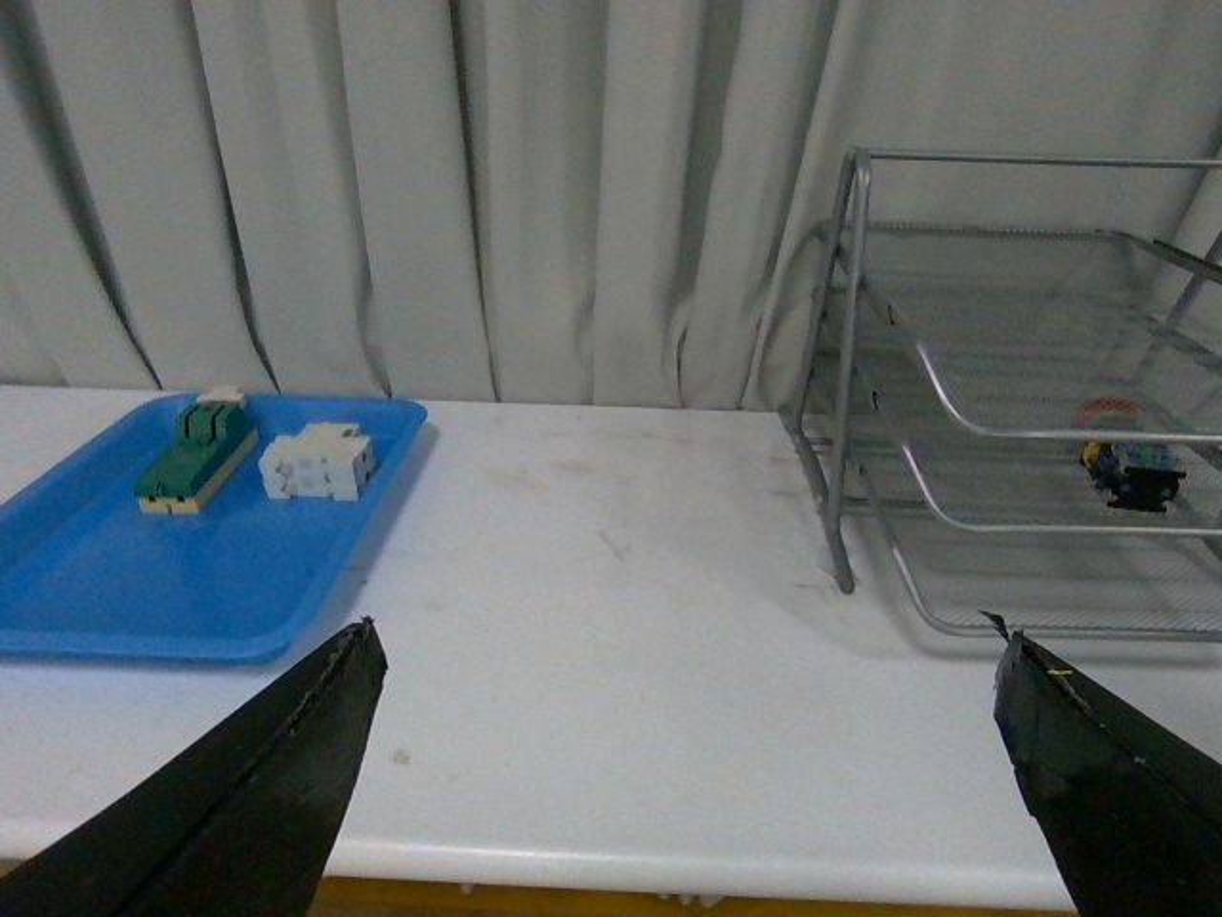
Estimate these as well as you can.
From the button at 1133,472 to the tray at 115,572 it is 74.1 cm.
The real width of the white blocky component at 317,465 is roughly 8.6 cm.
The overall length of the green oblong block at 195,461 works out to 11.9 cm.
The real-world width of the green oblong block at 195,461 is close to 5.4 cm.
